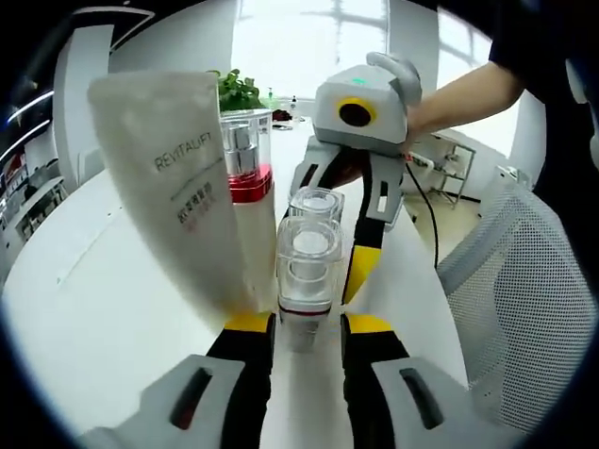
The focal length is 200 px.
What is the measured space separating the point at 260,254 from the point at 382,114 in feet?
0.42

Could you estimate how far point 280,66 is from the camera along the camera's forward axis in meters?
1.75

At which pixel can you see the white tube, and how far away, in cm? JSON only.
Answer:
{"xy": [182, 196], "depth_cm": 5.6}

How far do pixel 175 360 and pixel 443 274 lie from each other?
32.4cm

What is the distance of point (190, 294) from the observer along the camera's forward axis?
7.1 centimetres

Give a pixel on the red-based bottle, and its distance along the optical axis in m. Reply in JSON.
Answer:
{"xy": [246, 157], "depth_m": 0.105}

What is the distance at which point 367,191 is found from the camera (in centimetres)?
15.6

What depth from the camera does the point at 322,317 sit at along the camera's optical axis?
0.326 feet

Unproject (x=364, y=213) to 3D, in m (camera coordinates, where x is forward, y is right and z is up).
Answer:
(0.149, 0.051, 0.008)

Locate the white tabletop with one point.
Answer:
(102,309)

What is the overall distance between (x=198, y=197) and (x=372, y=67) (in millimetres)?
155

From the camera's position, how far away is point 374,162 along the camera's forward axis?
0.16m

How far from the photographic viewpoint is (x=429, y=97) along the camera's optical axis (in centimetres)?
18.0

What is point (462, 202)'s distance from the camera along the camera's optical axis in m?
2.24

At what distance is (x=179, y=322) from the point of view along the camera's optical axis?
0.16 metres

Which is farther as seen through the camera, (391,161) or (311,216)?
(391,161)

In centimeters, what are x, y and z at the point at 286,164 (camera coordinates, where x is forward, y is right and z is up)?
(51.2, -3.5, 15.8)

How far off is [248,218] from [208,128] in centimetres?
6.0

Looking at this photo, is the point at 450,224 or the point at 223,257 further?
the point at 450,224

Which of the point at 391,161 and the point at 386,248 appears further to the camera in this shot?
the point at 386,248
